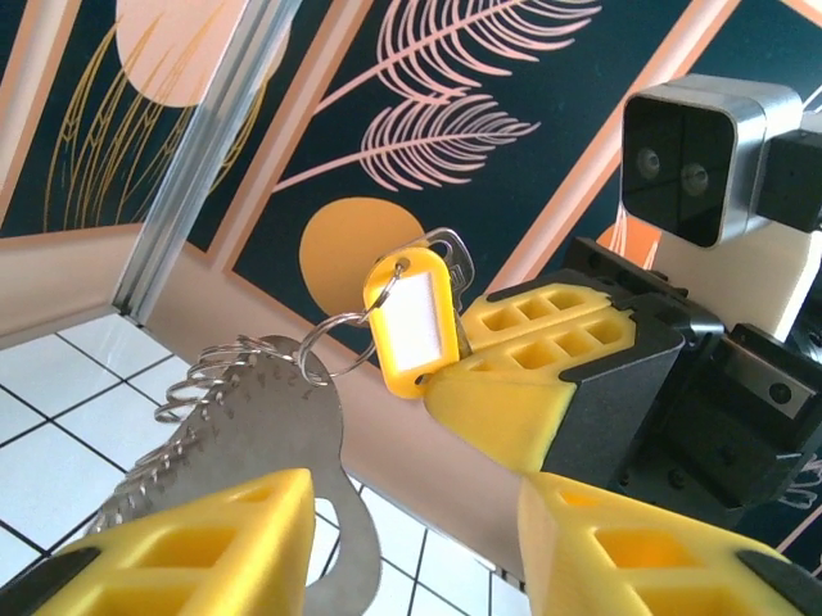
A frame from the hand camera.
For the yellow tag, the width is 2.2 cm.
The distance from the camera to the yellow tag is 13.0 cm.
